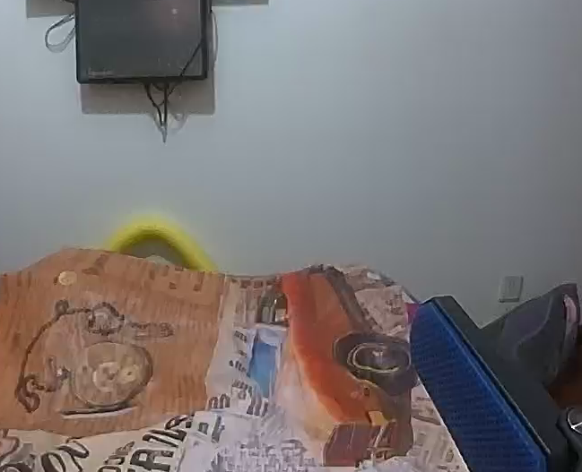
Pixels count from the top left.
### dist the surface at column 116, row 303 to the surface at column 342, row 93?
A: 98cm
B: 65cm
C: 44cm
A

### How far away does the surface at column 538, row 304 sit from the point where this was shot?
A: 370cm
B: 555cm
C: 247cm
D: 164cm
D

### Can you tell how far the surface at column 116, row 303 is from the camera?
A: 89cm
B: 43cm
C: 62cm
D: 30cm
A

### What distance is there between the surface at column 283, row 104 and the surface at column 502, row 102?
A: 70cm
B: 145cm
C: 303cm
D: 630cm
A

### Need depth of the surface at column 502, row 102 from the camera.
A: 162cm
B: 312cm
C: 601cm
A

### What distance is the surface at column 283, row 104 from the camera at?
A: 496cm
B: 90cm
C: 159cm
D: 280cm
C

